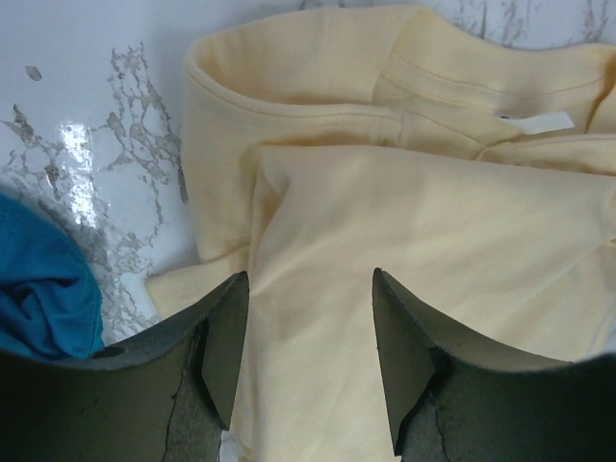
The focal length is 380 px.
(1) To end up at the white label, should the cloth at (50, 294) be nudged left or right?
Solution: Right.
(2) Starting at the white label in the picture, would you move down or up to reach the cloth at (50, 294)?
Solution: Down.
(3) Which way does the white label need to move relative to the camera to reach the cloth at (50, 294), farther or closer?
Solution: Closer.
